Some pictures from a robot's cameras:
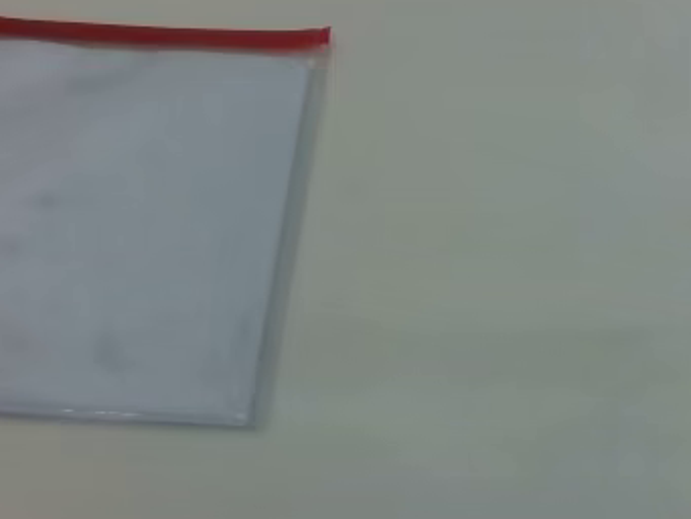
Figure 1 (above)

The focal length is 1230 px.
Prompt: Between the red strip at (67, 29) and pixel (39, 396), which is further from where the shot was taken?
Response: red strip at (67, 29)

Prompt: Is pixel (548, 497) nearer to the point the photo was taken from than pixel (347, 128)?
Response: Yes.

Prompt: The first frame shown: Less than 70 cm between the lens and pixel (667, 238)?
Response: Yes.

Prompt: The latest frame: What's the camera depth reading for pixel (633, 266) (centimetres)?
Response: 56.8

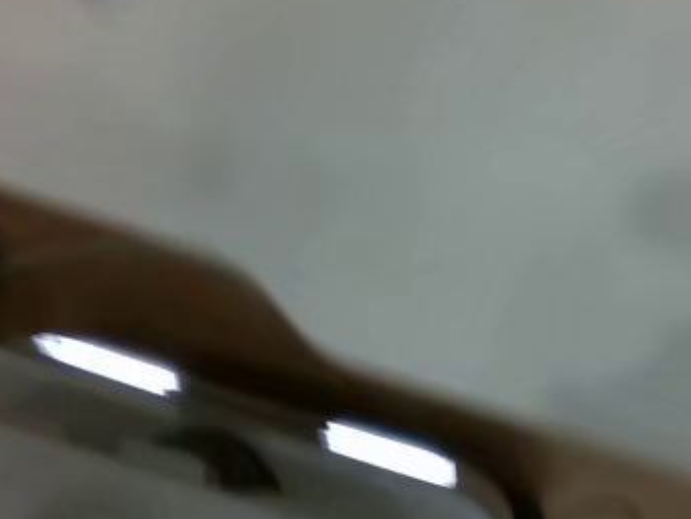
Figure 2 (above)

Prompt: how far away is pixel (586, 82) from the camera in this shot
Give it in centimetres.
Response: 45.2

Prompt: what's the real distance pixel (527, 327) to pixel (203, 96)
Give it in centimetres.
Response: 15.1

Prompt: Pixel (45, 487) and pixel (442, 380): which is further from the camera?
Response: pixel (45, 487)

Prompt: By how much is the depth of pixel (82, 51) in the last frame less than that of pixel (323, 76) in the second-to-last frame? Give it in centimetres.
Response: 15.9

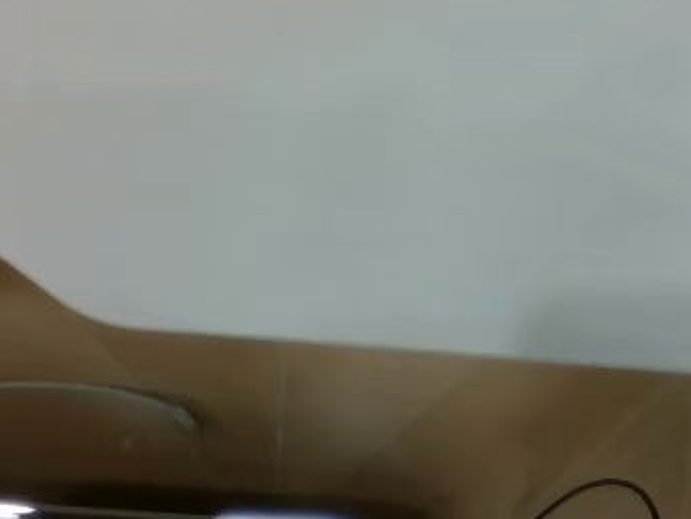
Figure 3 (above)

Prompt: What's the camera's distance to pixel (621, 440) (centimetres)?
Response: 124.2

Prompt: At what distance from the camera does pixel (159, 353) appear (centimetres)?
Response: 131.1

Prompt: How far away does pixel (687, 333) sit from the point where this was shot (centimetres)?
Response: 39.0

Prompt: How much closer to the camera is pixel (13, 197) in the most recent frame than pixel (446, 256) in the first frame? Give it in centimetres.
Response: 16.8

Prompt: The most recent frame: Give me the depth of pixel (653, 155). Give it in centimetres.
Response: 39.2

